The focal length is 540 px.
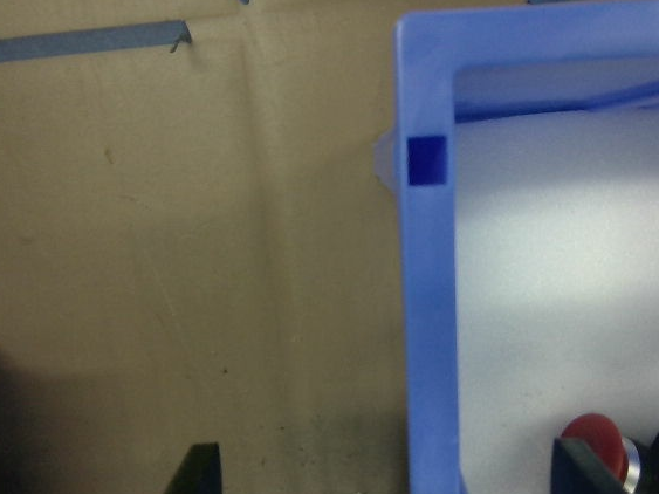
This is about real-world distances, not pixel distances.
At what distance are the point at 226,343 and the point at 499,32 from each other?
0.195 meters

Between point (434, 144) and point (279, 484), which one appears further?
point (279, 484)

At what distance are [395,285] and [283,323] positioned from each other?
2.16 inches

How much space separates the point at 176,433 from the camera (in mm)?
265

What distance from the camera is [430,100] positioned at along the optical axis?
0.332ft

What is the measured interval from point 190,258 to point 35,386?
100mm

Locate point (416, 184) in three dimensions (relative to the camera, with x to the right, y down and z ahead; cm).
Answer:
(1.7, -1.2, 10.4)

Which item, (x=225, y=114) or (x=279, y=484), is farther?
(x=279, y=484)

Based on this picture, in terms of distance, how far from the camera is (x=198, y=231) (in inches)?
9.76

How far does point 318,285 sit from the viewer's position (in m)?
0.250

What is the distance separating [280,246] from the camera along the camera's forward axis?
24.8cm

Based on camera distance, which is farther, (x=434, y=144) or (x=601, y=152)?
(x=601, y=152)

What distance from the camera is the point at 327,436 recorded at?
0.262m

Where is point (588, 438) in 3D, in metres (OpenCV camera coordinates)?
(0.109, 0.081, 0.223)

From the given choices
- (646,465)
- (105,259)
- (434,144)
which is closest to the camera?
(434,144)

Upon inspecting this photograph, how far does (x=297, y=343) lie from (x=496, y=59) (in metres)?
0.180

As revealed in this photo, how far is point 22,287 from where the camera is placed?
0.255 metres

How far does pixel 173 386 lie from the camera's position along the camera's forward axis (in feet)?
0.855

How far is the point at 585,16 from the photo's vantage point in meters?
0.100

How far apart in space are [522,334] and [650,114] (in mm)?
106

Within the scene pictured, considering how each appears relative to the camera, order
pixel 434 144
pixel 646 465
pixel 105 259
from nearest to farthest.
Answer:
1. pixel 434 144
2. pixel 646 465
3. pixel 105 259

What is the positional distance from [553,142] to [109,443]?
0.249 meters

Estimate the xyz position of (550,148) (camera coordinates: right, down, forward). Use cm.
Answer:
(9.2, -4.1, 22.3)
